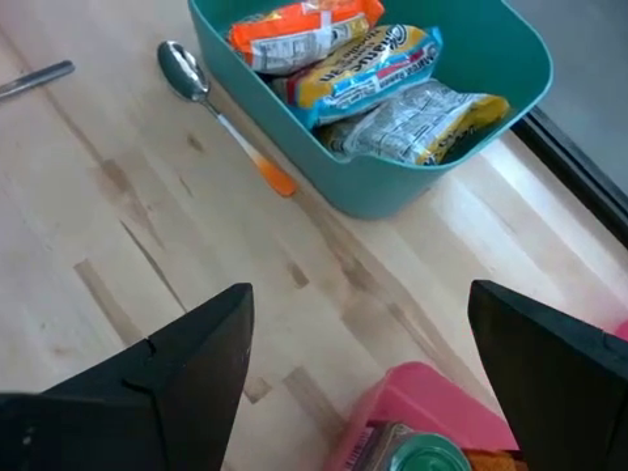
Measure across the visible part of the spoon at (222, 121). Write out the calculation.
Real span ≈ 16.5 cm
Endpoints: (160, 44), (282, 196)
Span in the image = √((282 - 160)² + (196 - 44)²) = 195 px
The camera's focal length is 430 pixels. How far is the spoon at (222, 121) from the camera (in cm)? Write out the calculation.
Distance from the camera = focal length × real span / span in the image = 430 × 16.5 / 195 = 36.4 cm
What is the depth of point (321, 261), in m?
0.341
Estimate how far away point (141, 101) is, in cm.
36.4
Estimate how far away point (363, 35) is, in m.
0.348
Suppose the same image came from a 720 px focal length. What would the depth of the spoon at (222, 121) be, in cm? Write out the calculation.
Distance from the camera = focal length × real span / span in the image = 720 × 16.5 / 195 = 60.9 cm
